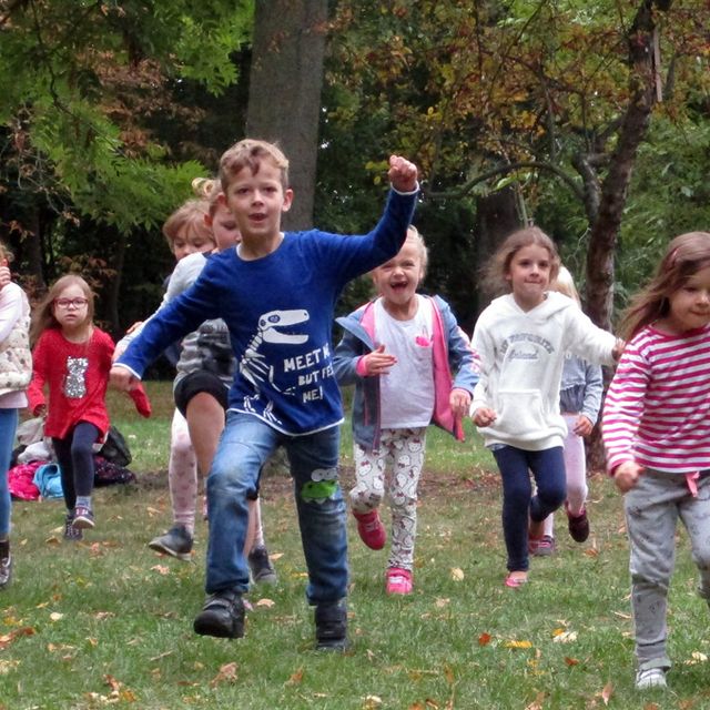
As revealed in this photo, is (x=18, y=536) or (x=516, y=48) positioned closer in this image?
(x=18, y=536)

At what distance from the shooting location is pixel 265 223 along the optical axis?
5.77 m

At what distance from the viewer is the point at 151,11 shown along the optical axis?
1112 cm

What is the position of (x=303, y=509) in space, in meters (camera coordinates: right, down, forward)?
(-0.20, 0.61, 5.95)

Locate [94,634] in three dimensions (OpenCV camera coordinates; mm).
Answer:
(-1135, 1217, 6609)

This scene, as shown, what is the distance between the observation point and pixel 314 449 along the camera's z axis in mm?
5852

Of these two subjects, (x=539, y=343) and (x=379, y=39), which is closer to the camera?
(x=539, y=343)

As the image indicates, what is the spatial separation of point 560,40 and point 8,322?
861cm

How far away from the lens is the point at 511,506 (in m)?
8.10

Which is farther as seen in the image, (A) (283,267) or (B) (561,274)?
(B) (561,274)

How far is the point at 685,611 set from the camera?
728 centimetres

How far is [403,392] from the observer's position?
316 inches

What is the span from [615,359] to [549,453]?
4.38 ft

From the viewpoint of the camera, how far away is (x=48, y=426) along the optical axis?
1053 cm

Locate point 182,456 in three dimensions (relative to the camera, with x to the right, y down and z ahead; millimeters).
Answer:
(-935, 550, 8211)

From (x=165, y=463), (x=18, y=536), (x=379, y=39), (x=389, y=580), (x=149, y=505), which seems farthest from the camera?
(x=379, y=39)

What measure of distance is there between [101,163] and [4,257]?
6.54 m

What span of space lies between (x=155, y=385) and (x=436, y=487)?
1960 cm

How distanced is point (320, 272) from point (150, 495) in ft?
29.1

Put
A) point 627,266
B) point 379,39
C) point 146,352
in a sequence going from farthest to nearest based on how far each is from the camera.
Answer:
point 627,266
point 379,39
point 146,352

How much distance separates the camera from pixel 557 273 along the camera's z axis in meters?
8.52

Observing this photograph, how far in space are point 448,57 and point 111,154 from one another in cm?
389

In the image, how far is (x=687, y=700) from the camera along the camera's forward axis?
5.19m
